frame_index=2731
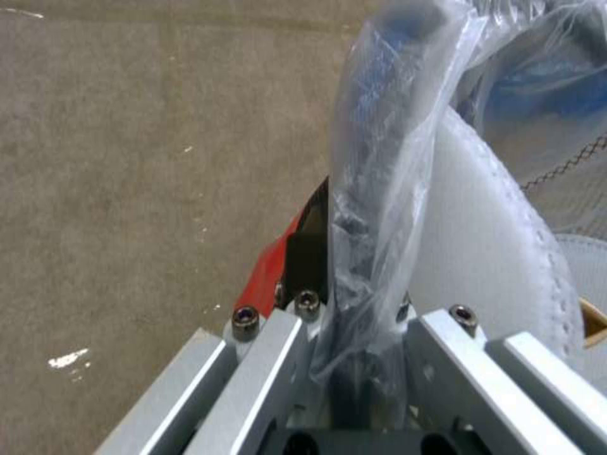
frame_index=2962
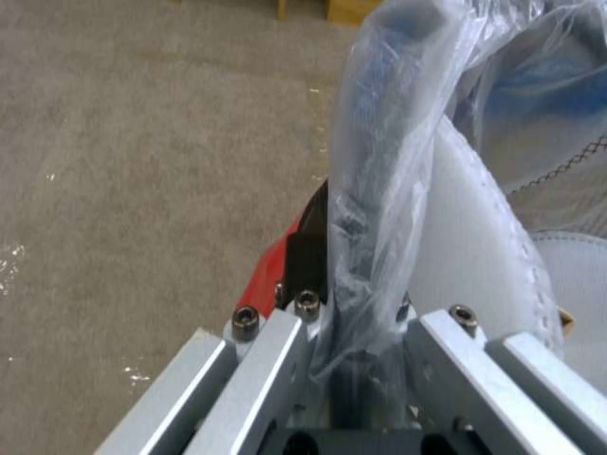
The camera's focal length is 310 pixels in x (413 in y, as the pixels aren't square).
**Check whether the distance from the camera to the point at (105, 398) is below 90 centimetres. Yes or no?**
Yes.

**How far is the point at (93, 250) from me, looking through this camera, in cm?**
53

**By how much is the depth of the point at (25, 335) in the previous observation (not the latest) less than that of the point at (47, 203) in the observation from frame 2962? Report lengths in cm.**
14

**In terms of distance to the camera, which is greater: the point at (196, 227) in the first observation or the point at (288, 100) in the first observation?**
point at (288, 100) in the first observation

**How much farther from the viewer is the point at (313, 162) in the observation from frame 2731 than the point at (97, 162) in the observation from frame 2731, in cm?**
13

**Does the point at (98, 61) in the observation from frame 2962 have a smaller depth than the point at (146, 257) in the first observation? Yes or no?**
No.

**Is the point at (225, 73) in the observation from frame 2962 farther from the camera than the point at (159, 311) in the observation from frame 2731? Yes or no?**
Yes.

